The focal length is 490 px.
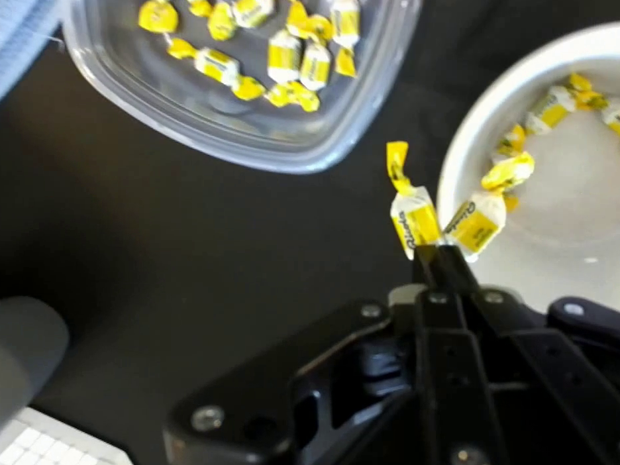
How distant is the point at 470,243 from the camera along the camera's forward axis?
0.189 meters

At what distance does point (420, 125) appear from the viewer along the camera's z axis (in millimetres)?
300

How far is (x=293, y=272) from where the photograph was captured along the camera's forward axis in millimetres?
364

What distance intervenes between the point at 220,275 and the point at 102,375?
0.165 metres

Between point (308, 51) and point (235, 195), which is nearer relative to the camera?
point (308, 51)

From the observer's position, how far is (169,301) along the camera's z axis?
39.9 centimetres

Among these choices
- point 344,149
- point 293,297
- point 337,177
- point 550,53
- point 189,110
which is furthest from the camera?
point 293,297

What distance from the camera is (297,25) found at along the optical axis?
0.280 m

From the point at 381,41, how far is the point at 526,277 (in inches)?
6.03

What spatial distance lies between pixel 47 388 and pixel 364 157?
1.209ft

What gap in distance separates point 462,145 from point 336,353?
154mm

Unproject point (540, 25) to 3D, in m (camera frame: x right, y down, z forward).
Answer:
(0.129, -0.116, 0.263)

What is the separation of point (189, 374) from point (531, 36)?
1.194 feet

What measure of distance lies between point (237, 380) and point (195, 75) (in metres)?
0.253

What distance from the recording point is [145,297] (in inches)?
15.81

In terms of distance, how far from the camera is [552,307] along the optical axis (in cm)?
11.8

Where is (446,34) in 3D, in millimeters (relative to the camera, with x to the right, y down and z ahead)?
(79, -115, 276)

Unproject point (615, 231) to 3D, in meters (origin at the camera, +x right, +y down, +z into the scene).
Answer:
(0.187, -0.001, 0.282)

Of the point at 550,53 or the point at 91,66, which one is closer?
the point at 550,53

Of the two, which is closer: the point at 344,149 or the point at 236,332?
the point at 344,149

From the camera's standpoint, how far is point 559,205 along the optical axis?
0.289 m

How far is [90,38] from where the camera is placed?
267 mm

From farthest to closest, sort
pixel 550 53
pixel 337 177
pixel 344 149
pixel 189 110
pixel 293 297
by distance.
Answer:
pixel 293 297
pixel 337 177
pixel 189 110
pixel 344 149
pixel 550 53
